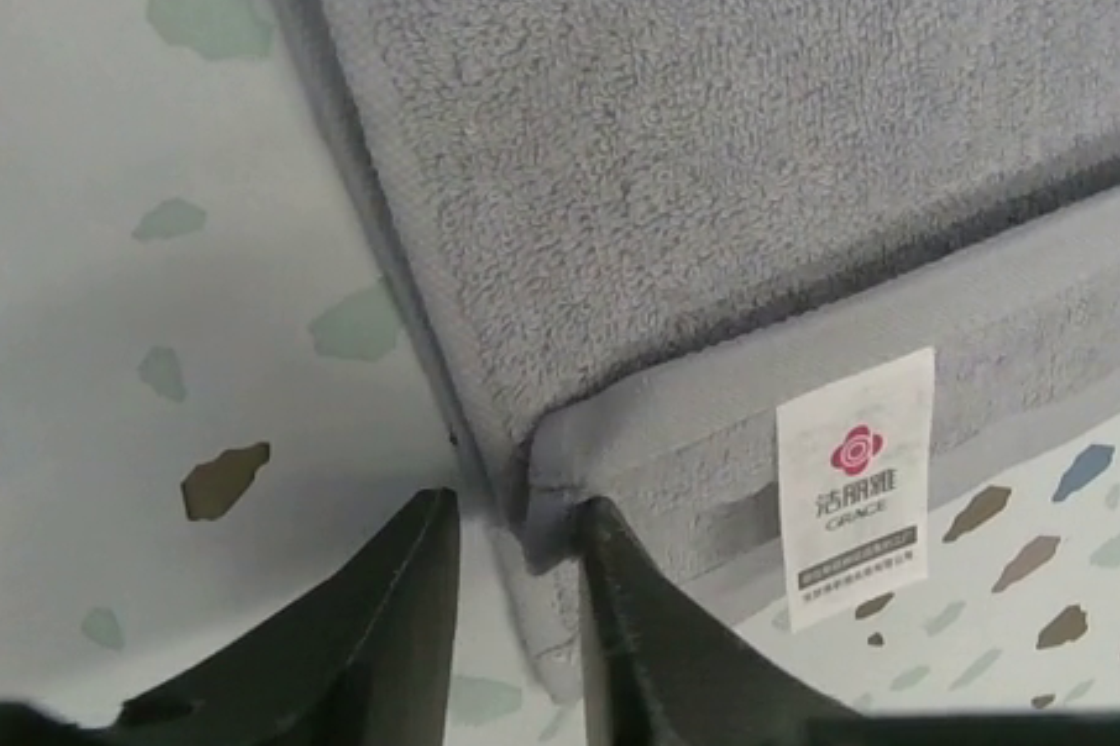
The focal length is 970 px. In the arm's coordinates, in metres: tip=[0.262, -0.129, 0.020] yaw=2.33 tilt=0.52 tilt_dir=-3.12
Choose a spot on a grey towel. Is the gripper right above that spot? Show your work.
Grey towel: at (703, 40)
Spot straight below the gripper: (503, 491)
Error right in the image ~ 0.029 m
Error up in the image ~ 0.067 m
Image right, in the arm's axes = (cos(yaw), sin(yaw)) = (cos(2.33), sin(2.33)) = (-0.688, 0.725)
Image up, in the arm's axes = (-sin(yaw), cos(yaw)) = (-0.725, -0.688)
Move = error right * image right + error up * image up = 0.029 * (-0.688, 0.725) + 0.067 * (-0.725, -0.688) = (-0.069, -0.025) m
Target = tip + move = (0.262, -0.129) + (-0.069, -0.025) = (0.193, -0.154) m
Length of the move = sqrt((-0.069)**2 + (-0.025)**2) = 0.073 m
Lined up (within 0.02 m)? 0.073 >= 0.02, so no
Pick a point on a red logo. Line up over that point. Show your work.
Red logo: at (861, 443)
Spot straight below the gripper: (503, 491)
Error right in the image ~ 0.067 m
Error up in the image ~ -0.005 m (measured parallel to the ground, though from here the point appears above the landing spot)
Image right, in the arm's axes = (cos(yaw), sin(yaw)) = (cos(2.33), sin(2.33)) = (-0.688, 0.725)
Image up, in the arm's axes = (-sin(yaw), cos(yaw)) = (-0.725, -0.688)
Move = error right * image right + error up * image up = 0.067 * (-0.688, 0.725) + (-0.005) * (-0.725, -0.688) = (-0.042, 0.052) m
Target = tip + move = (0.262, -0.129) + (-0.042, 0.052) = (0.220, -0.077) m
Length of the move = sqrt((-0.042)**2 + 0.052**2) = 0.067 m
Lined up already (within 0.02 m)? 0.067 >= 0.02, so no
